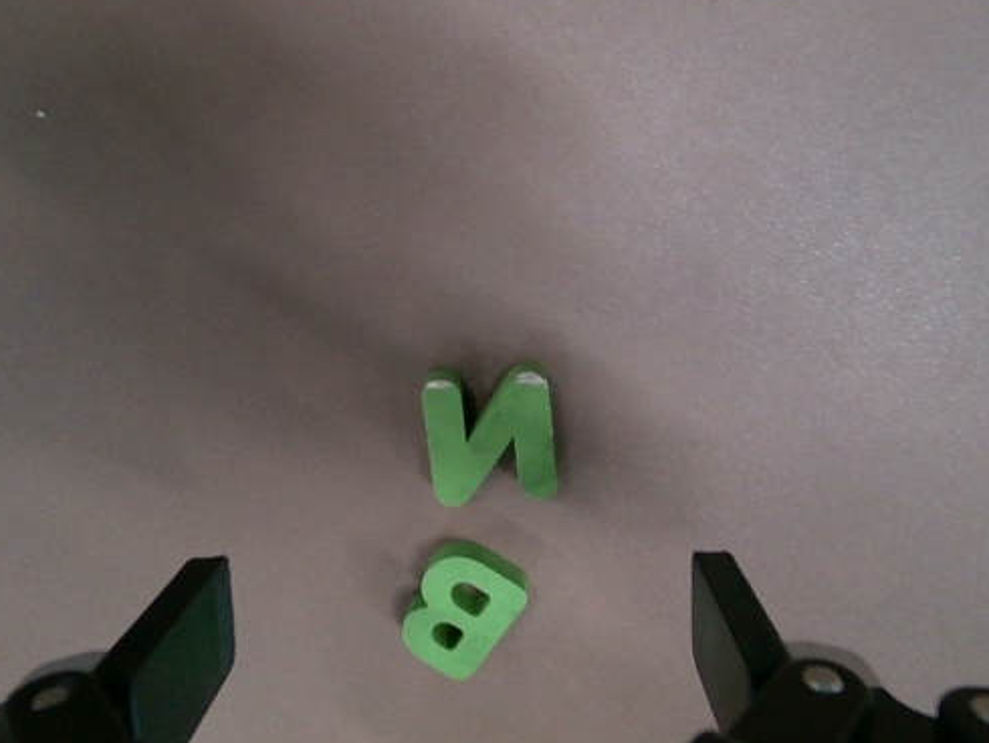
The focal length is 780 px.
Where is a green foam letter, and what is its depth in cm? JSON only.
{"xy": [471, 602], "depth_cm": 19.6}
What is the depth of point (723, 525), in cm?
19.5
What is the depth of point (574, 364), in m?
0.188
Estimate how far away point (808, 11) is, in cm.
17.2
